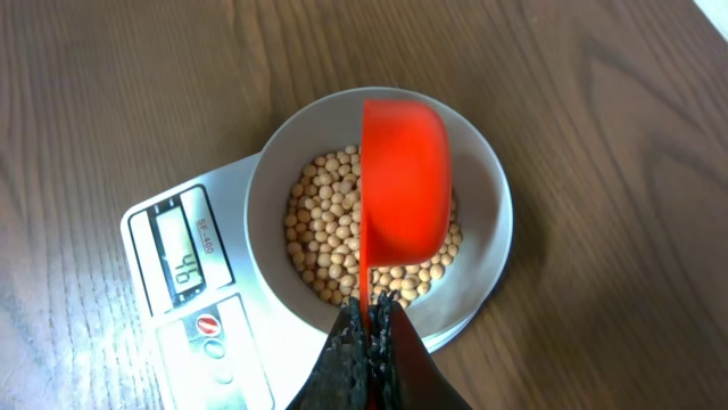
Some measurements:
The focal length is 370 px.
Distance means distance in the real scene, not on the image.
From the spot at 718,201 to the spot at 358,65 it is 269 mm.
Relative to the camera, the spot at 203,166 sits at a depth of 260 mm.
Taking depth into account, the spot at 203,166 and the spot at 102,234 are 79 mm apart.
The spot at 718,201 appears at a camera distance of 251 mm.
